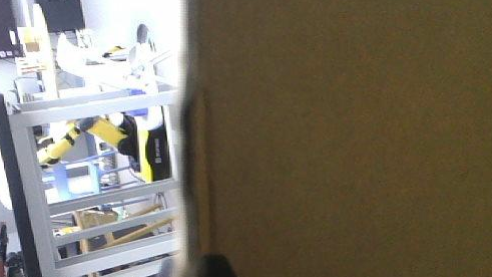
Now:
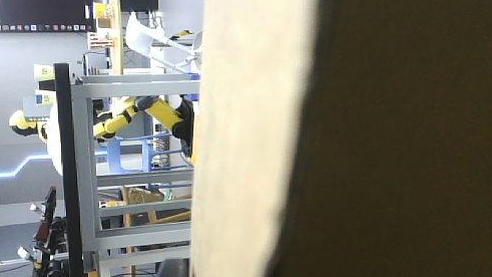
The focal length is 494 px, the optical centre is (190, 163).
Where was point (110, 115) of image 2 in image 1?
[52, 140]
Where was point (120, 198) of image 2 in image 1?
[74, 223]
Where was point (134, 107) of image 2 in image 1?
[76, 129]
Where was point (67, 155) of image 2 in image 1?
[14, 186]
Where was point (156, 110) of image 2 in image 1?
[99, 130]
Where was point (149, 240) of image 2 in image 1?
[111, 263]
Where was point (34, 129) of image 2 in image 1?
out of view
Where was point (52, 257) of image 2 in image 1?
out of view
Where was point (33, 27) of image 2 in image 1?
out of view
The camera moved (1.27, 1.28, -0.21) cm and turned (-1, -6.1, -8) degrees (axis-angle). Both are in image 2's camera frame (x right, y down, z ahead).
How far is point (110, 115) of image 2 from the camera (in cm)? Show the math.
Same point in image 1: (52, 140)
Lens distortion: small
With the camera's turn undone = (52, 140) rotated by (1, 6.1, 8) degrees = (112, 117)
Disparity in x = 112 - 110 = 2 px, too small to triangulate
Depth ~ 327.4 cm
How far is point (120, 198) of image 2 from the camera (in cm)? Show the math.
Same point in image 1: (74, 223)
Lens distortion: small
With the camera's turn undone = (74, 223) rotated by (1, 6.1, 8) degrees = (122, 200)
Disparity in x = 122 - 120 = 2 px, too small to triangulate
Depth ~ 333.3 cm
